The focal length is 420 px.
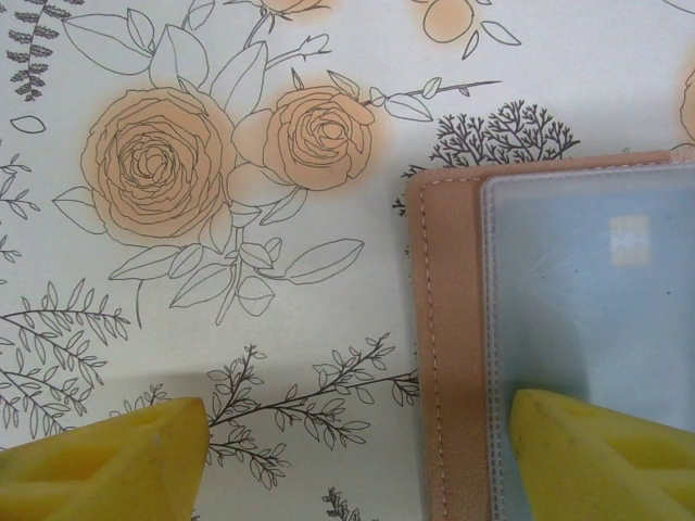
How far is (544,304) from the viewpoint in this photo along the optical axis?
3.64 inches

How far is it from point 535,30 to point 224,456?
13.0 cm

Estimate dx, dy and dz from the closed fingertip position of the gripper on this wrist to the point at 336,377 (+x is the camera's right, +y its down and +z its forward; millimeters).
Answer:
(-6, -6, 10)

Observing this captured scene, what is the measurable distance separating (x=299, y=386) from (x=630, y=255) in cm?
8.1

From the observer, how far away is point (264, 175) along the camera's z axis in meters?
0.10

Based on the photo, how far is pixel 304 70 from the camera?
105 millimetres

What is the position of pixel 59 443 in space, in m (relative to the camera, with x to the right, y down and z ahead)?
(-0.050, 0.031, 0.071)

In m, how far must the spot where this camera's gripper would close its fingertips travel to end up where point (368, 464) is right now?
0.02

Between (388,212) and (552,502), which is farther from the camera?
(388,212)

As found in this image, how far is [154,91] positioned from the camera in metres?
0.11

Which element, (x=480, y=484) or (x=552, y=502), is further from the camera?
(x=480, y=484)

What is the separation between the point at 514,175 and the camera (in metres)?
0.09

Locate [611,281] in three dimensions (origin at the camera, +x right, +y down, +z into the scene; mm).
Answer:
(57, 4, 92)

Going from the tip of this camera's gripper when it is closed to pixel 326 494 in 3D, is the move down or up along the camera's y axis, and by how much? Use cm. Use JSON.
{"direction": "down", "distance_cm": 2.3}

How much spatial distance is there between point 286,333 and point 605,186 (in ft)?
0.26

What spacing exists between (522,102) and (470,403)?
0.07m

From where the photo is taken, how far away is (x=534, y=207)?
91 mm

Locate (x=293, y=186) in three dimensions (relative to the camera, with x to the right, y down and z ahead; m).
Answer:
(-0.014, -0.019, 0.104)

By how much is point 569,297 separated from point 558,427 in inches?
1.19

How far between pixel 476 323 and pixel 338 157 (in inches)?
2.01

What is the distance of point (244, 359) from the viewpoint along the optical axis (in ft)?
0.34

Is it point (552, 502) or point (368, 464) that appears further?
point (368, 464)

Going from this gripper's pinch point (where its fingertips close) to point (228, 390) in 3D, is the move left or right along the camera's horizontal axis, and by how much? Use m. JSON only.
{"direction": "left", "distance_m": 0.032}

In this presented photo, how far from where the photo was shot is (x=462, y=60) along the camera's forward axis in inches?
4.04

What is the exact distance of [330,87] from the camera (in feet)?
0.34
